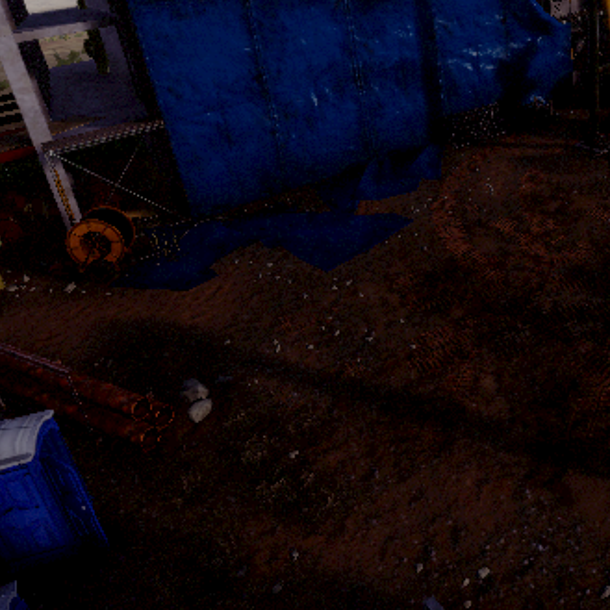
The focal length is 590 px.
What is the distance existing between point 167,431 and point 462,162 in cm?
1588

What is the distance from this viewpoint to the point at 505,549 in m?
9.75

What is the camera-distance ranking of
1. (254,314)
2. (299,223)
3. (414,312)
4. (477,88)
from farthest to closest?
(477,88) > (299,223) > (254,314) > (414,312)

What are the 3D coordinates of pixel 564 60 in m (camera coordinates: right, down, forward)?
(13.01, -12.21, 26.68)

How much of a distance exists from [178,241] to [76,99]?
560 inches

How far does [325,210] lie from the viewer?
22.2 metres

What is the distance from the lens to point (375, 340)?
1497cm

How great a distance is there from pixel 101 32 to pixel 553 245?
99.7 ft

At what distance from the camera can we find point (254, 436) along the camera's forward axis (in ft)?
42.2

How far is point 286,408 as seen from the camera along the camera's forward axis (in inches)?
538

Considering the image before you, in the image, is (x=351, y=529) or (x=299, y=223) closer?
(x=351, y=529)

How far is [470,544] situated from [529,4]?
2374 centimetres

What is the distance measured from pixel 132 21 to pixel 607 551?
2006 centimetres

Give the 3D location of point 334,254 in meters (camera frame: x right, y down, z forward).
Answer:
(1.00, -1.67, 19.06)

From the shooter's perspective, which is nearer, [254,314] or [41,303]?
[254,314]

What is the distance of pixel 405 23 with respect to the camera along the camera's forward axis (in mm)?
23097

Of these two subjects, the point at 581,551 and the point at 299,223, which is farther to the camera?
the point at 299,223

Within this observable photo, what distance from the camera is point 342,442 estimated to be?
40.9 feet

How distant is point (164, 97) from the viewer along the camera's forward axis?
2138cm

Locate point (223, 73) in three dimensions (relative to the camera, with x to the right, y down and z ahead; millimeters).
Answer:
(-3040, -8690, 21652)

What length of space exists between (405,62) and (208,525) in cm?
1963

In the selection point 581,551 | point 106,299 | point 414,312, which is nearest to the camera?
point 581,551

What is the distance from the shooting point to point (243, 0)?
20676 mm
